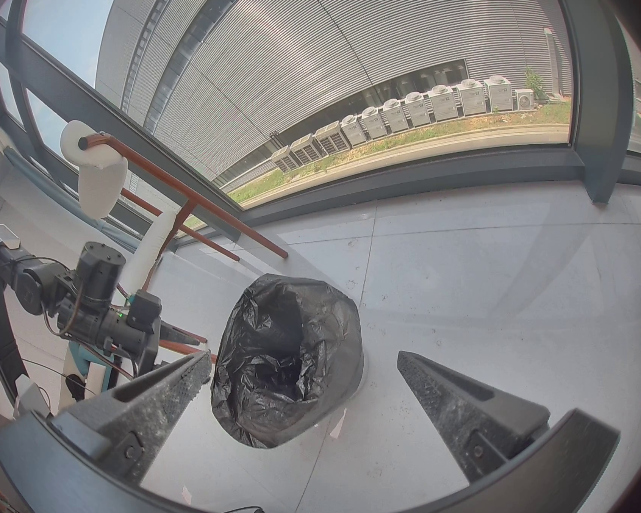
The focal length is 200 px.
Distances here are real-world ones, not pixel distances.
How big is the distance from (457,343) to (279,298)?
35.2 cm

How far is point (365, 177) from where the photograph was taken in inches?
24.05

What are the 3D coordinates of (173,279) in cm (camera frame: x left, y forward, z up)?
(130.0, 146.7, -20.1)

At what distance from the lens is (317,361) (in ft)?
0.720

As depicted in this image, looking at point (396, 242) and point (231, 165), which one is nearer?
point (396, 242)

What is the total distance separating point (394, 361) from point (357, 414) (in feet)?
0.466

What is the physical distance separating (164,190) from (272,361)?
0.868 meters

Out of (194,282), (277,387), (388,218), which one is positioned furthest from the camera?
(194,282)

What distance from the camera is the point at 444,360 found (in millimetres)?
323

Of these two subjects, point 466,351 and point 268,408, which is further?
point 466,351

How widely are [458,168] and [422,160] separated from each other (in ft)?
0.365

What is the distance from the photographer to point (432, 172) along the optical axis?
0.477 metres

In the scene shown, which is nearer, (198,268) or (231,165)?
(231,165)

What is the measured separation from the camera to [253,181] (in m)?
0.798

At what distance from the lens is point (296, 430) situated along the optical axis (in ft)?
0.691

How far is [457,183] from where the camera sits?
0.453m

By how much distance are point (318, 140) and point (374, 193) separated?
0.774ft

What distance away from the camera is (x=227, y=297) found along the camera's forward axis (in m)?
0.825

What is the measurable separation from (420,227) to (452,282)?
0.169 meters

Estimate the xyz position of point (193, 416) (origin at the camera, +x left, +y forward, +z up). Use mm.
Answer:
(522, 584, -679)

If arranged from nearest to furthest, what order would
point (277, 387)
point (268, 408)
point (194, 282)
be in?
1. point (268, 408)
2. point (277, 387)
3. point (194, 282)

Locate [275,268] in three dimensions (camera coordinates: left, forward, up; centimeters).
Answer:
(16.9, 72.7, -4.6)

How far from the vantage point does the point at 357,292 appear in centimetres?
50.1
